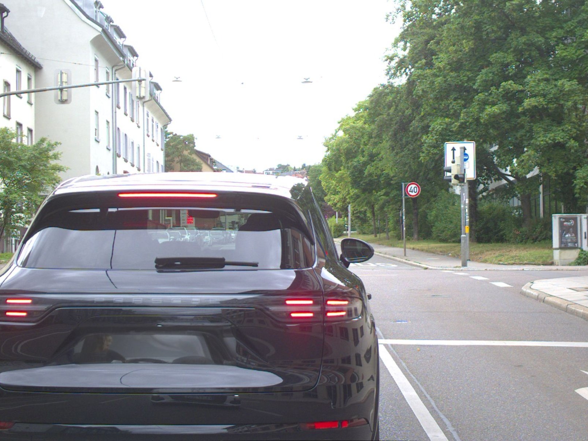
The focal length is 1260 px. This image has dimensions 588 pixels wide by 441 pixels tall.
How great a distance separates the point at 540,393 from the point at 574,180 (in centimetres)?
3428

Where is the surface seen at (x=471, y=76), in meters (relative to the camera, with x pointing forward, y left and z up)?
(43.52, -6.15, 4.97)

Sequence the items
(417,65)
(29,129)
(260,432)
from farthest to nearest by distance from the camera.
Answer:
1. (29,129)
2. (417,65)
3. (260,432)

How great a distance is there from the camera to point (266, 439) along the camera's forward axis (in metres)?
5.36

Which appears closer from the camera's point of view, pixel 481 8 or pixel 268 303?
pixel 268 303

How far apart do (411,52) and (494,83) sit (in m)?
21.0

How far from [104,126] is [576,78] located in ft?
113

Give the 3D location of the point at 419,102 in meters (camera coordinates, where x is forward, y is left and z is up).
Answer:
(53.50, -5.34, 4.99)

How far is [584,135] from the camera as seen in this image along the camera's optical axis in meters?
40.1

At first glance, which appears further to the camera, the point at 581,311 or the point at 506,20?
the point at 506,20

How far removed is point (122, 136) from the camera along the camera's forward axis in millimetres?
76615

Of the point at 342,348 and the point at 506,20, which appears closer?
the point at 342,348

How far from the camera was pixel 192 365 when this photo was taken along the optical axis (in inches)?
211

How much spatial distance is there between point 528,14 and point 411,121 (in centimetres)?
1525

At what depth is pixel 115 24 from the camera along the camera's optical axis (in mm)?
74466

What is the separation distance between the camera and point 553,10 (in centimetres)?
4414

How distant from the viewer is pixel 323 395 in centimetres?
538

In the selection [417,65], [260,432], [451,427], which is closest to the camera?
[260,432]

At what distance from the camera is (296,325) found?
17.8 feet

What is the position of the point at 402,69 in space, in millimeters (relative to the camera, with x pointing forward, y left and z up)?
(53006, -4589, 6313)

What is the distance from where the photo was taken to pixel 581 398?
1006cm

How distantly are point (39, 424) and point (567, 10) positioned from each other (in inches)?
1591

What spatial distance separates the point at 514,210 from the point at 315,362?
2238 inches
